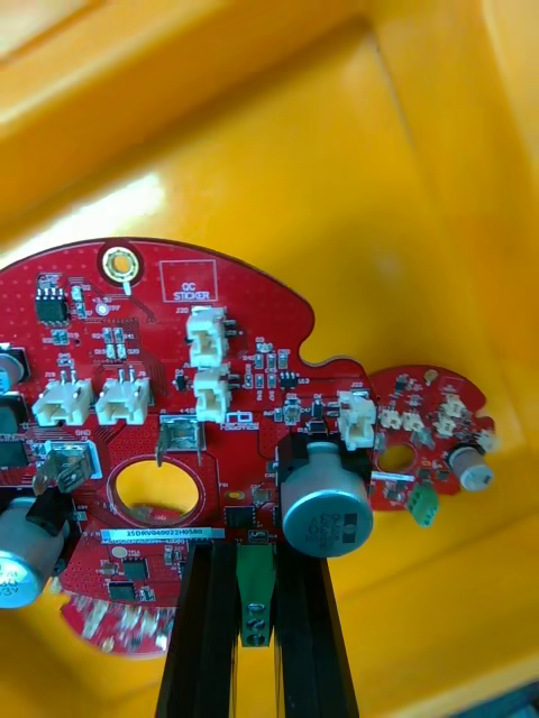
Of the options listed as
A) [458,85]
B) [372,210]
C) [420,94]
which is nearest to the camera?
[458,85]

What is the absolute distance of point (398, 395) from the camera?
0.690 feet

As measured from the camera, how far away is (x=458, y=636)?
0.219 metres

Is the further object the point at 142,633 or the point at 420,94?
the point at 142,633

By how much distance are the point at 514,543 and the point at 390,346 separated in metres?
0.137

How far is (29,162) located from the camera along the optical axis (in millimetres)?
147

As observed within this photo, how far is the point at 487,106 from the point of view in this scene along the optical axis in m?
0.139

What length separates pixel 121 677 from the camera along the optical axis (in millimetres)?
272

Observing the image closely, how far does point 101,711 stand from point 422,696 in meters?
0.198

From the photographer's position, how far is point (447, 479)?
230 mm

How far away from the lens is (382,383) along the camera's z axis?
0.208 metres

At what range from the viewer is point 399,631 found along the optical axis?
0.235 meters

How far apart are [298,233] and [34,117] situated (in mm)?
110

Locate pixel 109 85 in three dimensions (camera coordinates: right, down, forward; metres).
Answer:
(-0.044, -0.077, 0.128)

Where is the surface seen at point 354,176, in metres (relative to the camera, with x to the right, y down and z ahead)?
(0.042, -0.075, 0.192)

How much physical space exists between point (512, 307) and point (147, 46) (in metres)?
0.165

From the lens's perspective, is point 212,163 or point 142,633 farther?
point 142,633

